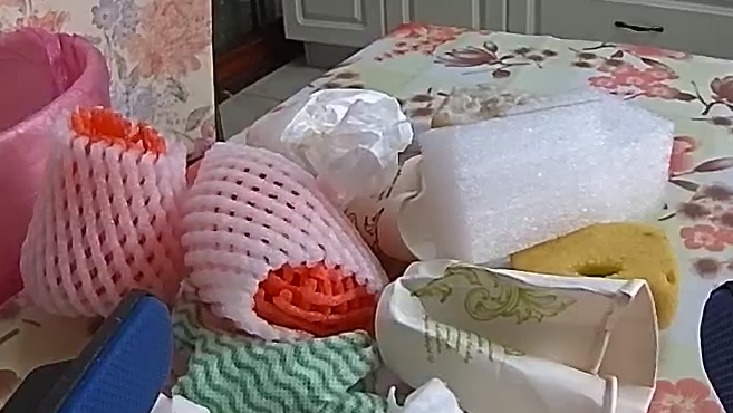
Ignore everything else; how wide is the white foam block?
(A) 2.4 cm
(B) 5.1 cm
(B)
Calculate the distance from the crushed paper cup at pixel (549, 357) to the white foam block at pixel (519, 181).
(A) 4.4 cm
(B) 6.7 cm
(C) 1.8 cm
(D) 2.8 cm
(B)
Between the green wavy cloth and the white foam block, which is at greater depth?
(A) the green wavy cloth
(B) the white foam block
(B)
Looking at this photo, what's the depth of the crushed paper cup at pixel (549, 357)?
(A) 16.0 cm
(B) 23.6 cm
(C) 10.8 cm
(B)
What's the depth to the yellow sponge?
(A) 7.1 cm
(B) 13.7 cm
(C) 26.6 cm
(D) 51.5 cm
(C)
